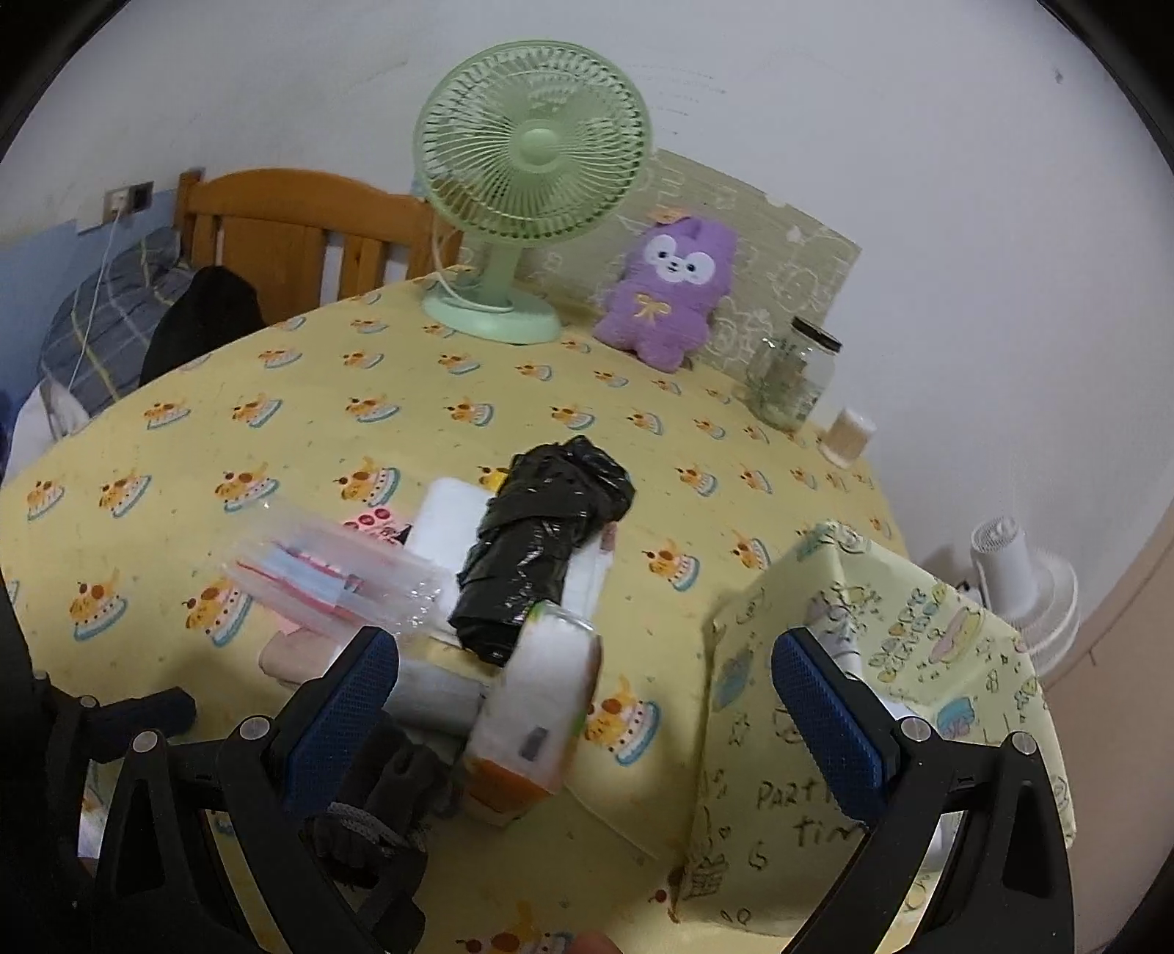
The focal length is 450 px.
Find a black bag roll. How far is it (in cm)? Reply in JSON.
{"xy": [556, 498], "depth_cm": 16.5}
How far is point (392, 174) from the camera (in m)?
0.565
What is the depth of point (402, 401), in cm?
31.6
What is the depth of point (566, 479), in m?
0.174
